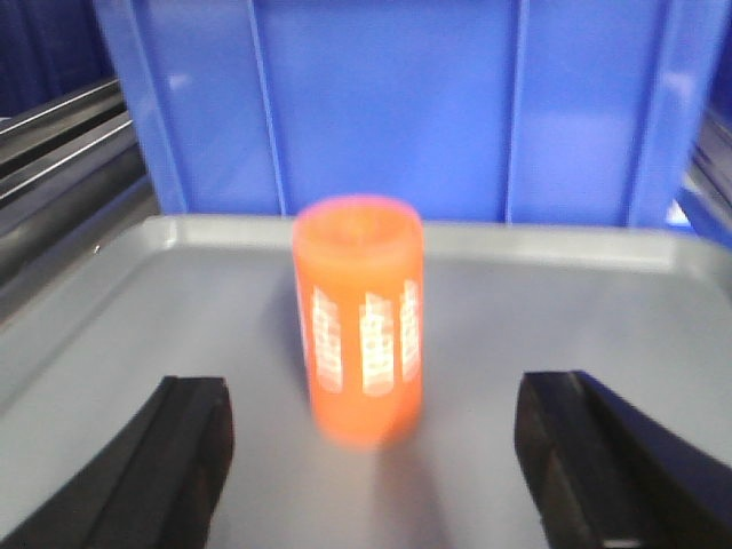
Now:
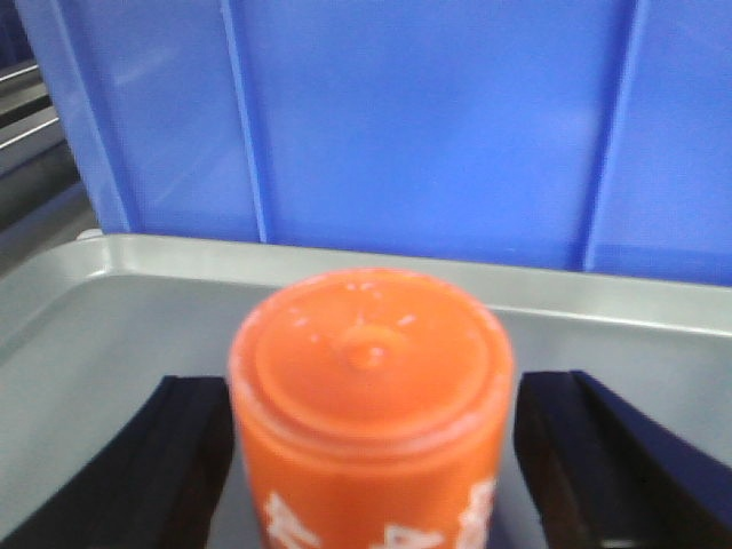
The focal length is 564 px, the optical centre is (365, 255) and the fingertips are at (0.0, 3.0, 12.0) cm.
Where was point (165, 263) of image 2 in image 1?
[215, 233]
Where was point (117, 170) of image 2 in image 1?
[177, 162]
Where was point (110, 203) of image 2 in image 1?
[173, 189]
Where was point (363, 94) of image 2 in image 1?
[350, 103]
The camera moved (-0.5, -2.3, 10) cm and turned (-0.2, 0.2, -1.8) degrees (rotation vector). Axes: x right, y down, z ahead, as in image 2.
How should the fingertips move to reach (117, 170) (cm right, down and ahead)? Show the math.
Same point in image 1: (177, 162)
Lens distortion: small
Corrected for the turn = (177, 162) rotated by (0.2, -0.2, 1.8) degrees = (178, 154)
Disparity in x = 178 - 117 = 61 px
Pixels from centre = 178 - 365 = -187 px
Depth = (focal length * move right - pixels from centre * move ahead) / disparity = (564 * (-0.5) - (-187) * 10) / 61 = (-282 - (-1870)) / 61 = 1588 / 61 = 26.0 cm
Right of the camera = (x - centre x) * depth / focal length = (117 - 365) * 26.0 / 564 = -11.4 cm
Down from the camera = (y - centre y) * depth / focal length = (170 - 255) * 26.0 / 564 = -3.9 cm
Offset = (right, down, depth) - fingertips = (-11.4, -3.9, 26.0) - (0.0, 3.0, 12.0) = (-11.4, -6.9, 14.0) cm
Would the fingertips close on that exact spot? no
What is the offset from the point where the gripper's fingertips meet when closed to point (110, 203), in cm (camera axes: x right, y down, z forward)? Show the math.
Same point in image 1: (173, 189)
Lens distortion: small
Corrected for the turn = (173, 189) rotated by (0.2, -0.2, 1.8) degrees = (173, 181)
Disparity in x = 173 - 110 = 63 px
Pixels from centre = 173 - 365 = -192 px
Depth = (focal length * move right - pixels from centre * move ahead) / disparity = (564 * (-0.5) - (-192) * 10) / 63 = (-282 - (-1920)) / 63 = 1638 / 63 = 26.0 cm
Right of the camera = (x - centre x) * depth / focal length = (110 - 365) * 26.0 / 564 = -11.8 cm
Down from the camera = (y - centre y) * depth / focal length = (203 - 255) * 26.0 / 564 = -2.4 cm
Offset = (right, down, depth) - fingertips = (-11.8, -2.4, 26.0) - (0.0, 3.0, 12.0) = (-11.8, -5.4, 14.0) cm
Would the fingertips close on that exact spot? no
